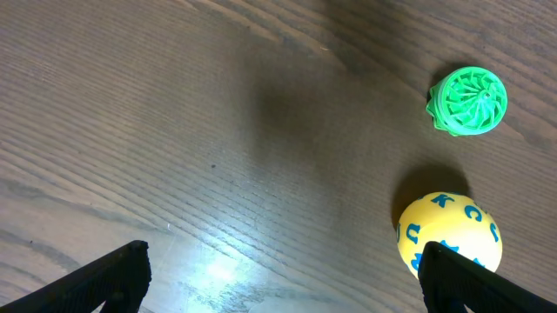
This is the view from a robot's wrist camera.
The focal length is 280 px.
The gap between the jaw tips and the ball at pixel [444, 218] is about 134 millimetres.
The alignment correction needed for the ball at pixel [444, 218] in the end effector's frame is 105 millimetres right and 41 millimetres down.
